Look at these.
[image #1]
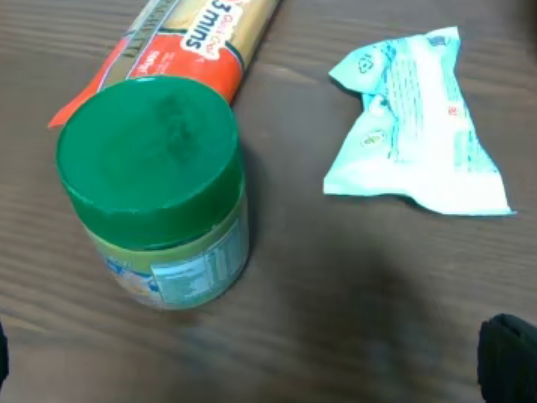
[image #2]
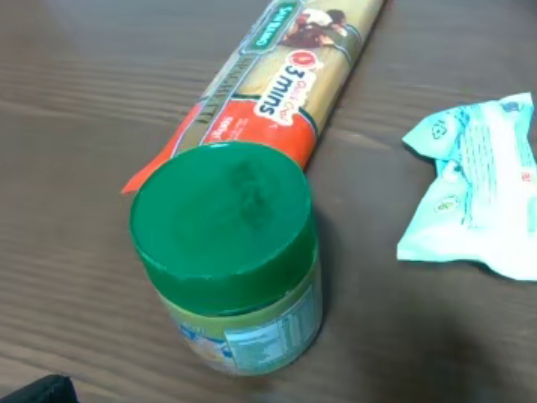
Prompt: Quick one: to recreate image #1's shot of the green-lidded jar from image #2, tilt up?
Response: no

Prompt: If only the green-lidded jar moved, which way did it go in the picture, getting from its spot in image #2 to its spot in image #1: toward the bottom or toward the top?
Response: toward the top

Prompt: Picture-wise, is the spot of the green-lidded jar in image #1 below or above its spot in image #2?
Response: above

